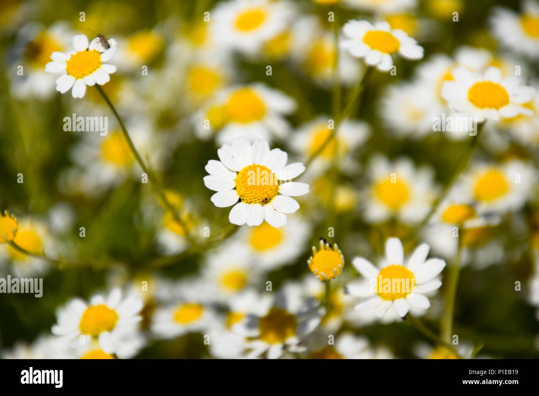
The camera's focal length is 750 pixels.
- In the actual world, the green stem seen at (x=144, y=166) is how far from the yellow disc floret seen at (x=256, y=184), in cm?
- approximately 2.8 centimeters
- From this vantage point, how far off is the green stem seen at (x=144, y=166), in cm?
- approximately 16.5 centimeters
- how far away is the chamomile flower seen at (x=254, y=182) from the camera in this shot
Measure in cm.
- approximately 15.3 centimeters
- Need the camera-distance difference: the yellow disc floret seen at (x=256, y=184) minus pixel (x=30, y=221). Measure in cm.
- approximately -7.0 centimeters
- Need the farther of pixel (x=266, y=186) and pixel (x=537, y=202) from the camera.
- pixel (x=537, y=202)
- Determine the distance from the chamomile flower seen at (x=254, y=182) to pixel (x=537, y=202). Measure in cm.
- approximately 10.7 centimeters
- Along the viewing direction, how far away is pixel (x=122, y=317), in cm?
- approximately 17.2 centimeters
